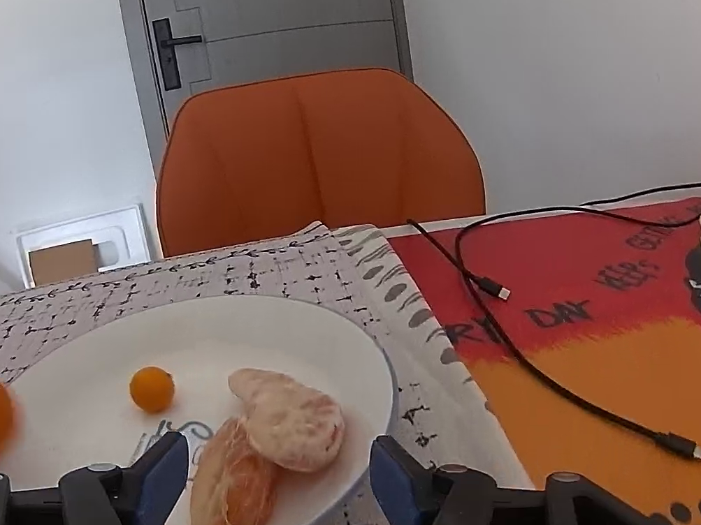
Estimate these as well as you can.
1. Let's figure out how wide the small orange fruit at (x=150, y=386) is. Report lengths in millimetres. Leave out the unit.
24
2. Kindly provide the distance between the small orange fruit at (x=150, y=386) and the white plate at (x=80, y=414). Report lengths in millimetres. Leave out the unit.
46
